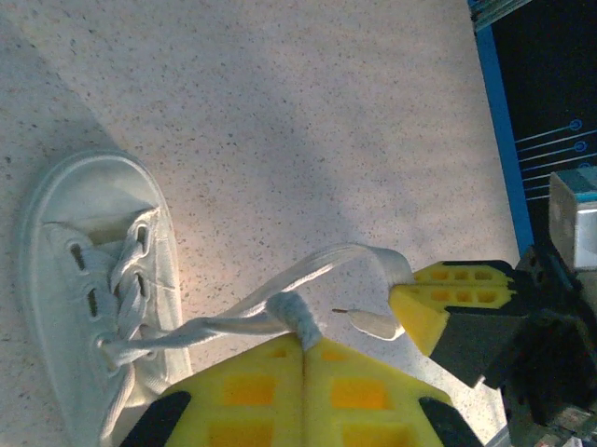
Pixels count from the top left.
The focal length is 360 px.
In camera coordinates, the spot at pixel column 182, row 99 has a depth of 31.9 cm.
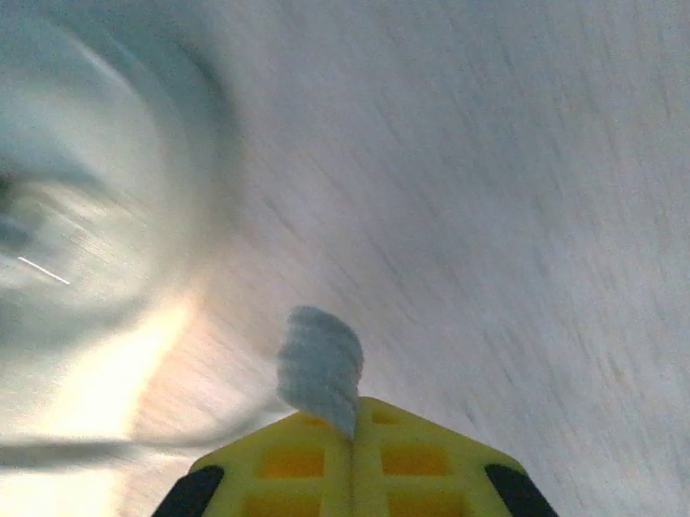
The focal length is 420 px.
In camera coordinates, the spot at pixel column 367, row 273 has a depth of 17.0 cm.
